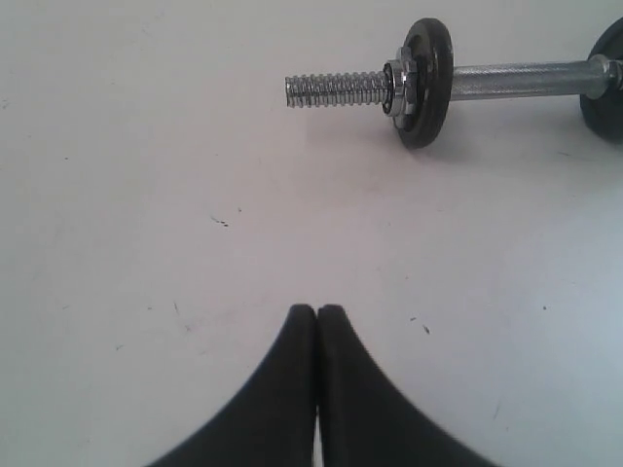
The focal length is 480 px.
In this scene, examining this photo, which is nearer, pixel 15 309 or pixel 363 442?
pixel 363 442

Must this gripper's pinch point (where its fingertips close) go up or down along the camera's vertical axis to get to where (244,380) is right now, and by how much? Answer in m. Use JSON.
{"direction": "down", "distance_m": 0.053}

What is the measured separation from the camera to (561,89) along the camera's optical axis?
359mm

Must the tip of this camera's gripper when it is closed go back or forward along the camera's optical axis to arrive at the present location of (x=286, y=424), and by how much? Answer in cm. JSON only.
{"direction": "back", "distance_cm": 5.1}

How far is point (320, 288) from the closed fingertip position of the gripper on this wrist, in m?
0.162

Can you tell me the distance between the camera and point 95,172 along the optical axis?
0.362 metres

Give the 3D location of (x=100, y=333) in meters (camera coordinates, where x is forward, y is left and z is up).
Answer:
(0.261, 0.113, -0.066)

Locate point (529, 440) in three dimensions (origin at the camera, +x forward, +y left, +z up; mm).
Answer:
(219, -99, -103)

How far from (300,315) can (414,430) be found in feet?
0.158

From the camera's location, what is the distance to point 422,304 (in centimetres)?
27.2

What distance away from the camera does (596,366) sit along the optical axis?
24.5 cm

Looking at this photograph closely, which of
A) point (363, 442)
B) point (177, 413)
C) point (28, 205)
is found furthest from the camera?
point (28, 205)

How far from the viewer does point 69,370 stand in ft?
0.808

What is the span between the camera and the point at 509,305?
272 millimetres

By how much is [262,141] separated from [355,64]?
15.2 centimetres

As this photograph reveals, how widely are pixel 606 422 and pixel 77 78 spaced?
1.616 ft

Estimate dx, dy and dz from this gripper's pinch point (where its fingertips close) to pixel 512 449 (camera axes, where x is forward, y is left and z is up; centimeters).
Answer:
(9.6, -8.9, -7.4)

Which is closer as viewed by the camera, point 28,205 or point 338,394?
point 338,394

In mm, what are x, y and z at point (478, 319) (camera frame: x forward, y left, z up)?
(265, -93, -59)

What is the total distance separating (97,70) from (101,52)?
42mm

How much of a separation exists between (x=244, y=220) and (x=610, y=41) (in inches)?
12.24

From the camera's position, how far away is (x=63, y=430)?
0.738 feet

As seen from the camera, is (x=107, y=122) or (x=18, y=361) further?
(x=107, y=122)

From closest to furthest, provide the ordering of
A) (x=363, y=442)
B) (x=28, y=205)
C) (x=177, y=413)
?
(x=363, y=442) < (x=177, y=413) < (x=28, y=205)

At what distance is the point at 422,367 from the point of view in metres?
0.245

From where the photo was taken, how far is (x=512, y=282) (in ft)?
0.931

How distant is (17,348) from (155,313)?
71 mm
